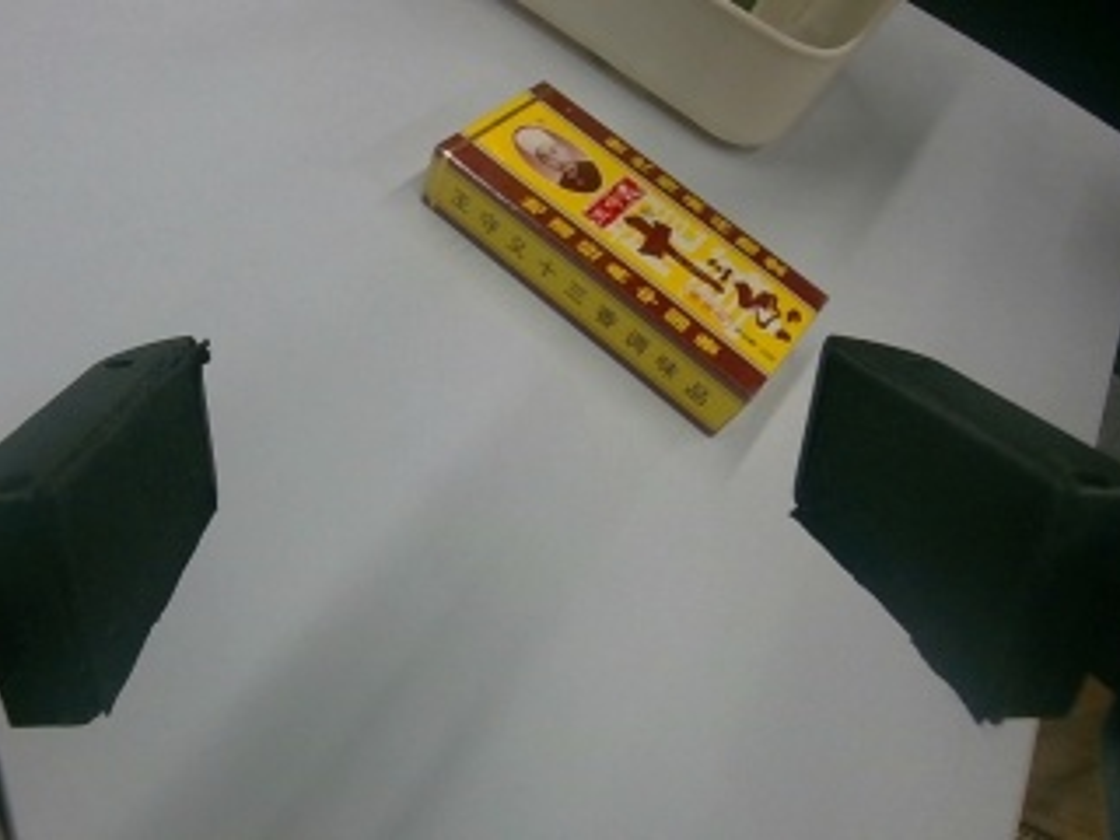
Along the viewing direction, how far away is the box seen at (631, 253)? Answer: 8.9 in
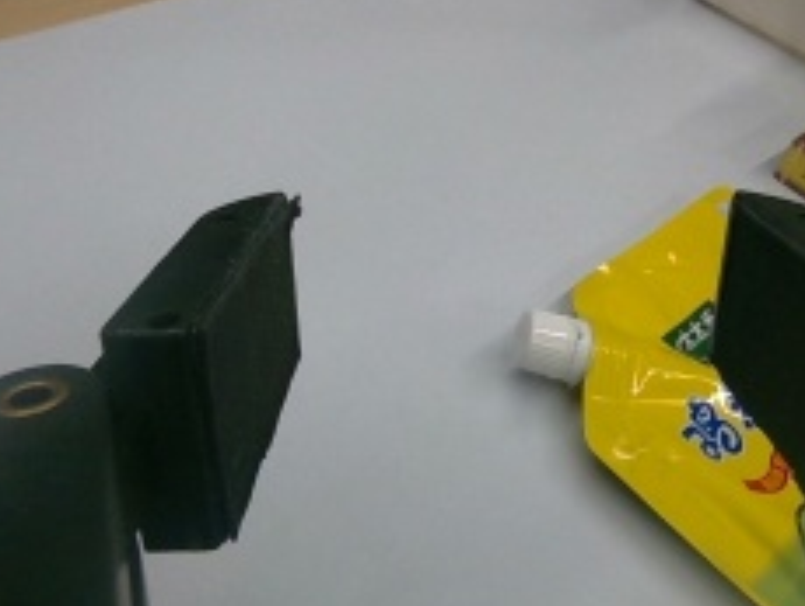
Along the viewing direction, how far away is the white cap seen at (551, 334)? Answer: 9.4 in
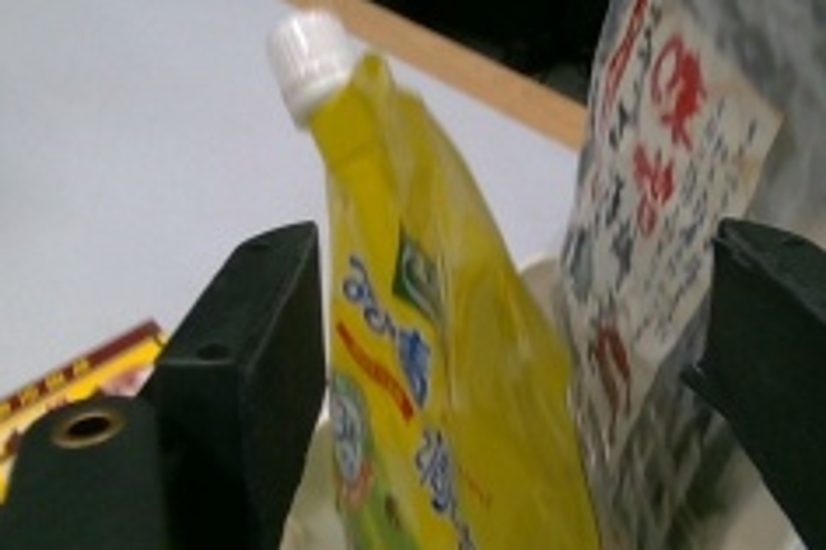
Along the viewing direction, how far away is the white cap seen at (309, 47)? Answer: 7.0 in
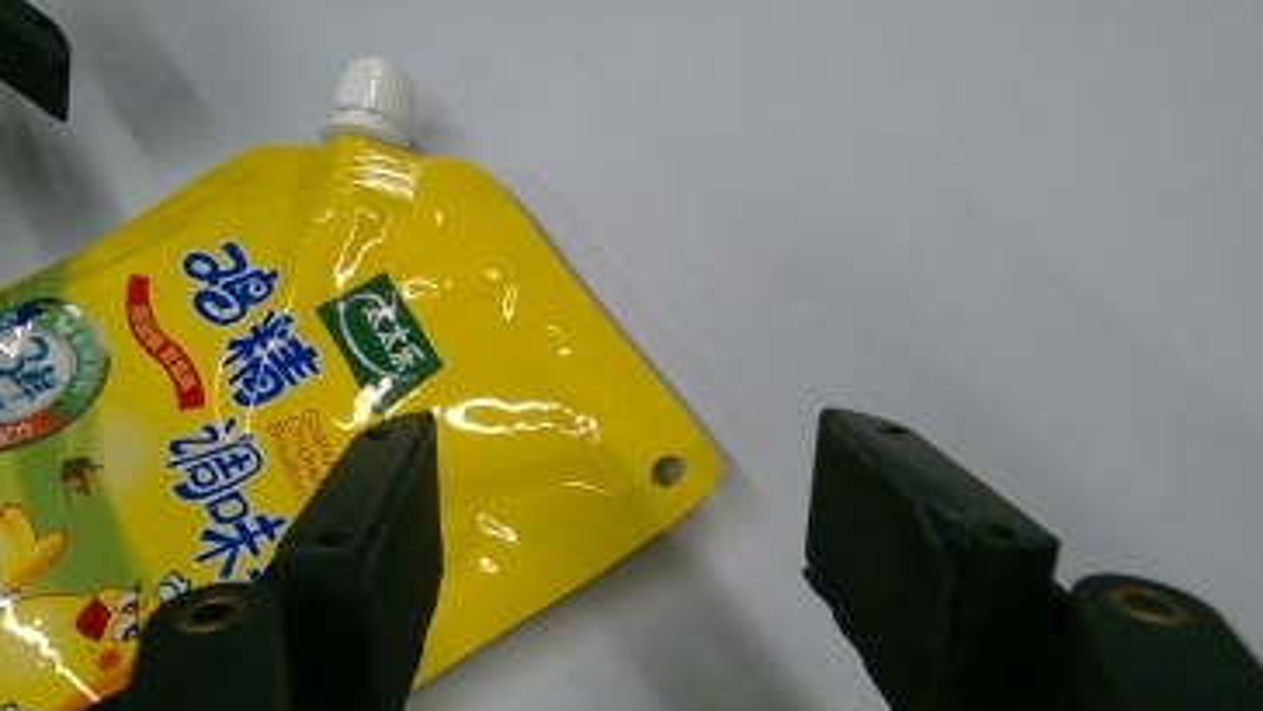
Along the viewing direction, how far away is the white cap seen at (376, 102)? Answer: 7.3 in
